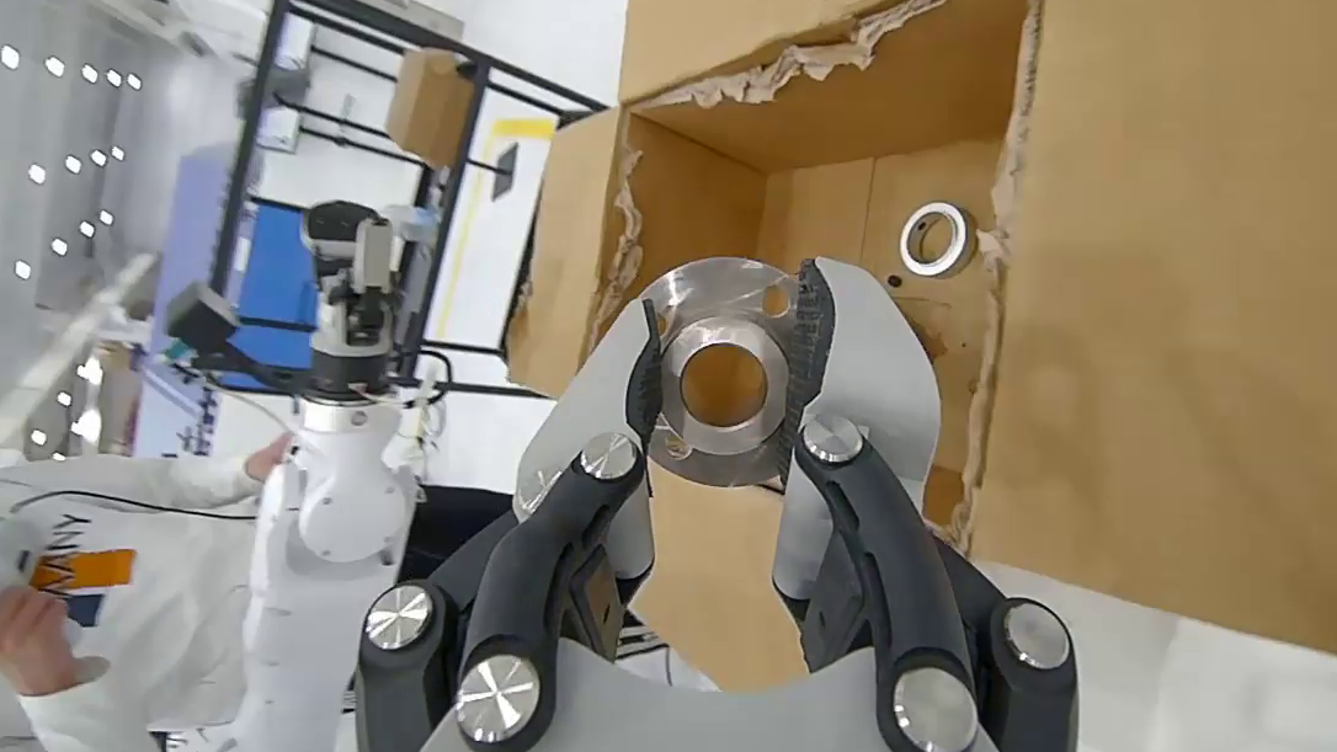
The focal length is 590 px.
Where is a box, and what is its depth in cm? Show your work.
Location: (430, 107)
Opposite edges: (421, 158), (439, 51)
Size in the image = √((439 − 421)² + (158 − 51)²) = 109 px
Actual size ≈ 22.6 cm
Distance from the camera = focal length × actual size / size in the image = 590 × 22.6 / 109 = 122.3 cm
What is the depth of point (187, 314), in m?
0.384
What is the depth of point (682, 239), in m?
0.476
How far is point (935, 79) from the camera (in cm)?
32.3
